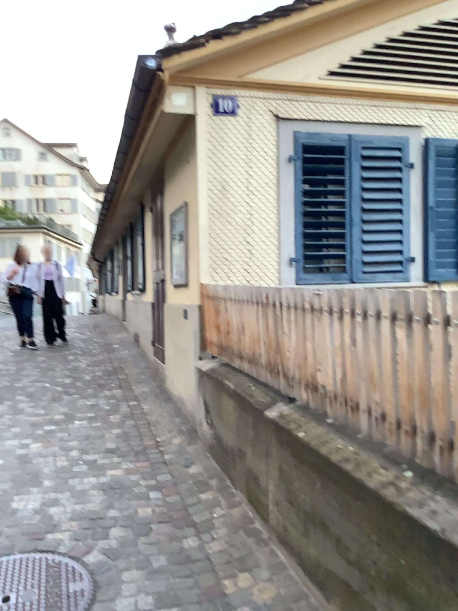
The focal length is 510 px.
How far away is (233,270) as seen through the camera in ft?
13.5

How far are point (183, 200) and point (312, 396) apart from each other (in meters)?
2.65

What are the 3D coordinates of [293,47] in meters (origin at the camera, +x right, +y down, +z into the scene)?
(0.55, -2.10, 4.23)

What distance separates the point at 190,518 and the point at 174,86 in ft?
10.5

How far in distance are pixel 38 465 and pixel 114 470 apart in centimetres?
54

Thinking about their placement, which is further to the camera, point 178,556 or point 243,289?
point 243,289

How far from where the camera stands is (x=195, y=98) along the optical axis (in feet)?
13.3

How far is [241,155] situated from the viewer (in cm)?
416

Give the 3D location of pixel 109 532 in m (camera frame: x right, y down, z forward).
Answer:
(-0.61, 1.21, 2.62)

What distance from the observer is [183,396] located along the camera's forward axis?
15.0 feet

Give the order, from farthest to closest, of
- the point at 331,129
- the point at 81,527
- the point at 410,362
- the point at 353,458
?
the point at 331,129 → the point at 81,527 → the point at 353,458 → the point at 410,362

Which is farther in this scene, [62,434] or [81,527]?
[62,434]

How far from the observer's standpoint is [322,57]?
4.24 m

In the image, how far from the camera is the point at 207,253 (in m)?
4.07

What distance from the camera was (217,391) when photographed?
133 inches

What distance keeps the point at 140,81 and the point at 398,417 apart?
343cm

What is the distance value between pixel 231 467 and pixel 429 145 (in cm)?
325

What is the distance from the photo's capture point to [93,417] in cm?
449

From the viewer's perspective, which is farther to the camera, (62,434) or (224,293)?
(62,434)

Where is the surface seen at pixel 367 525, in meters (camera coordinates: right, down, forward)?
(0.47, 0.76, 1.69)

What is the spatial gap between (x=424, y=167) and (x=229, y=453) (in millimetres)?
3034

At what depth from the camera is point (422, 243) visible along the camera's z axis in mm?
4492

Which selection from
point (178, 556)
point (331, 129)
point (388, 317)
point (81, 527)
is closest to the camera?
point (388, 317)
